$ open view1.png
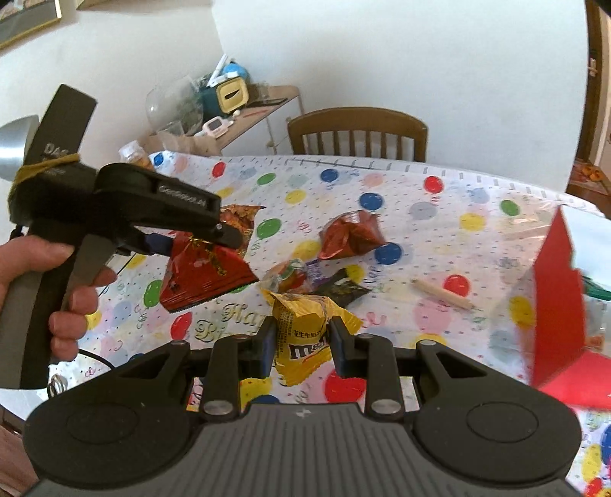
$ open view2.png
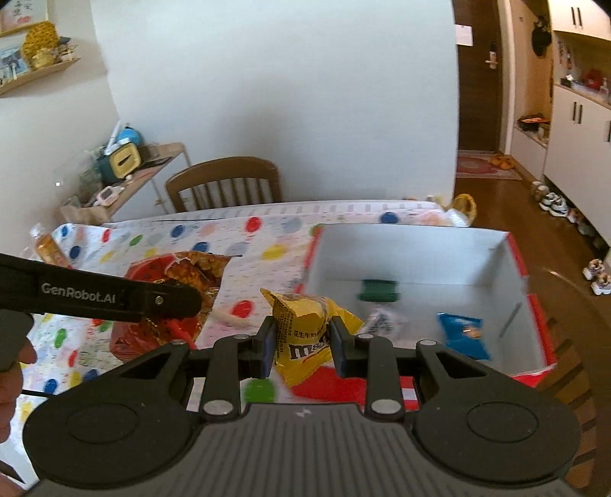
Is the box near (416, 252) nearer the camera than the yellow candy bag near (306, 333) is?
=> No
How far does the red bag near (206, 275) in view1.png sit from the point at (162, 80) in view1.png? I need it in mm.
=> Approximately 1010 mm
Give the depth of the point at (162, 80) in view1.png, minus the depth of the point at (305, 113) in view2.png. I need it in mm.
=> -267 mm
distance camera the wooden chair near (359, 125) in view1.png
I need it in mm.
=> Approximately 815 mm
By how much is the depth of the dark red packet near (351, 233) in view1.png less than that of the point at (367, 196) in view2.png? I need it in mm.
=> 961 mm
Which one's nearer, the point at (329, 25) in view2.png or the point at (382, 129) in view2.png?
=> The point at (329, 25) in view2.png
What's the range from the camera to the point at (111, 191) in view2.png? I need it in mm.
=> Approximately 877 mm
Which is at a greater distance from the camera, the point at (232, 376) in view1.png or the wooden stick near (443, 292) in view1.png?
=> The wooden stick near (443, 292) in view1.png
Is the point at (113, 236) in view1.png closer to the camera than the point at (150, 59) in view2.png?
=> Yes
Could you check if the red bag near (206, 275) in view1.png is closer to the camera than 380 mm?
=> Yes
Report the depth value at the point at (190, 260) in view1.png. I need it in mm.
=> Approximately 242 mm
